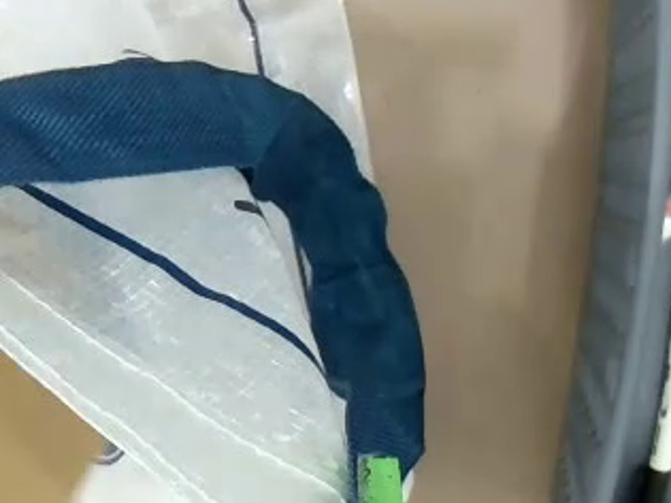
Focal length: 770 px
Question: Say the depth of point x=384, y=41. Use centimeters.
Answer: 31.5 centimeters.

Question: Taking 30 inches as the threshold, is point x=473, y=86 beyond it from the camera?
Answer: nope

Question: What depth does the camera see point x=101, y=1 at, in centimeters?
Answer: It's about 29.4 centimeters away.

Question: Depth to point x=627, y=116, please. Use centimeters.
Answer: Depth: 24.4 centimeters.

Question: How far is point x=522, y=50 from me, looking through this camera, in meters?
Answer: I'd say 0.309 meters.

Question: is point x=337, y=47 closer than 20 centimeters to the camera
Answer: nope

